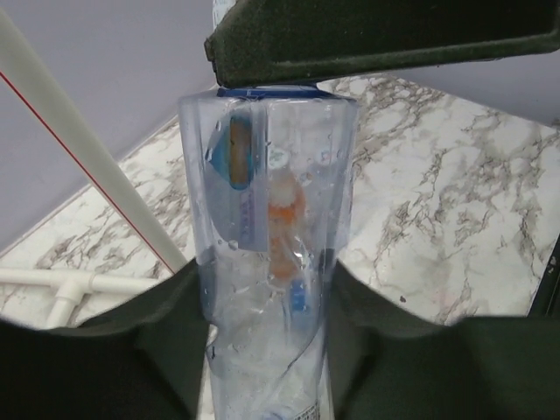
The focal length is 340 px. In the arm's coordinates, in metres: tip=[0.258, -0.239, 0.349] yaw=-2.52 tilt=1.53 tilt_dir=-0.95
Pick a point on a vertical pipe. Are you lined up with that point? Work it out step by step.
Vertical pipe: pixel (24, 72)
Going straight down, the gripper lands at: (267, 257)
Offset right in the picture ~ -0.136 m
Offset up in the picture ~ 0.104 m
Picture right, in the arm's axes = (cos(yaw), sin(yaw)) = (cos(-2.52), sin(-2.52)) = (-0.813, -0.582)
Picture up, in the arm's axes = (-sin(yaw), cos(yaw)) = (0.582, -0.813)
Move = offset right * picture right + offset up * picture up = -0.136 * (-0.813, -0.582) + 0.104 * (0.582, -0.813) = (0.171, -0.005) m
Target = tip + move = (0.258, -0.239) + (0.171, -0.005) = (0.429, -0.244) m
Distance to move = sqrt(0.171**2 + (-0.005)**2) = 0.171 m
Lined up (within 0.02 m)? 0.171 >= 0.02, so no
